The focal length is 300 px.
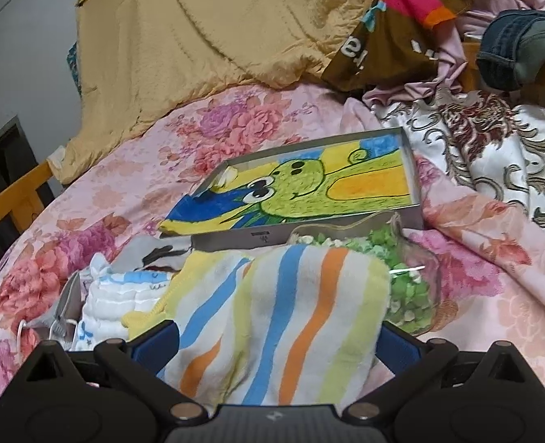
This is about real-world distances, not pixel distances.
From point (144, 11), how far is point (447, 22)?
3.265 ft

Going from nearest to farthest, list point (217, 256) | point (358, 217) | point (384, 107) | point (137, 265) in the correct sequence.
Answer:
point (217, 256)
point (358, 217)
point (137, 265)
point (384, 107)

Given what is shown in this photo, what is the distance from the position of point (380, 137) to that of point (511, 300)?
0.368 meters

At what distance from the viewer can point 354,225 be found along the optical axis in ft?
0.838

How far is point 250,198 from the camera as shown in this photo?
1.588 feet

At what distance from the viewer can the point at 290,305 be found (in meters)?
0.159

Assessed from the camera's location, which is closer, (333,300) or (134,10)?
(333,300)

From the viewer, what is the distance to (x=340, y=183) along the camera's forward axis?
1.398 ft

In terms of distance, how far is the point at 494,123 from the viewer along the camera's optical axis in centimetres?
28.0

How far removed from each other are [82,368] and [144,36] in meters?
1.133

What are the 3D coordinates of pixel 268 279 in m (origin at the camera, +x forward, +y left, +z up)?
(0.164, 0.002, -0.032)

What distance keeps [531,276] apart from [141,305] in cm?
30.9

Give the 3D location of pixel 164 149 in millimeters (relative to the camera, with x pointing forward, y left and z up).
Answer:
(733, 277, 190)

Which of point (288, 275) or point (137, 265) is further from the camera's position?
point (137, 265)

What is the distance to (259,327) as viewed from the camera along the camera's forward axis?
16.5cm

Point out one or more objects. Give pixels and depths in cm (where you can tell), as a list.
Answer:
- pink flowered bedspread (109, 195): 58.0 cm
- patterned white cloth (516, 163): 23.3 cm
- striped towel (272, 325): 16.2 cm
- metal tray (410, 158)
- tan blanket (210, 36): 85.9 cm
- green cartoon towel (304, 187): 45.3 cm

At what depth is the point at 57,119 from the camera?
1.212 meters

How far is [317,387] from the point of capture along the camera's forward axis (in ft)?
0.420
